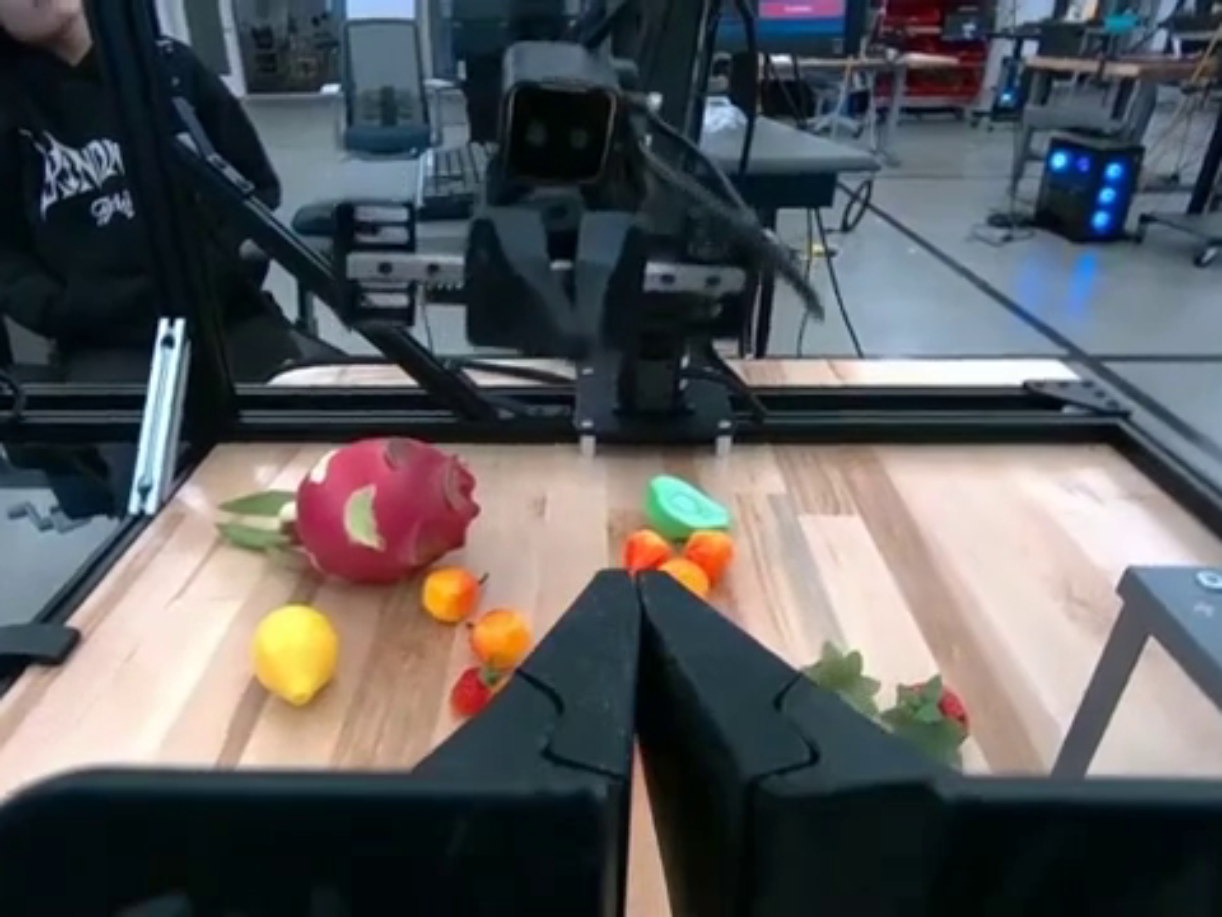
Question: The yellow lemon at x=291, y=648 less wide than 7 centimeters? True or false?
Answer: true

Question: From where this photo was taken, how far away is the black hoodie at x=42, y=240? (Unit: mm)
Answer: That's 1118 millimeters.

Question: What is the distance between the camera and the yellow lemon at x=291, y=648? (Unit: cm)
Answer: Around 41.3 centimeters.

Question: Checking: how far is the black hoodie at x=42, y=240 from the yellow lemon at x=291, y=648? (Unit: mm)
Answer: Straight line: 987 millimeters.

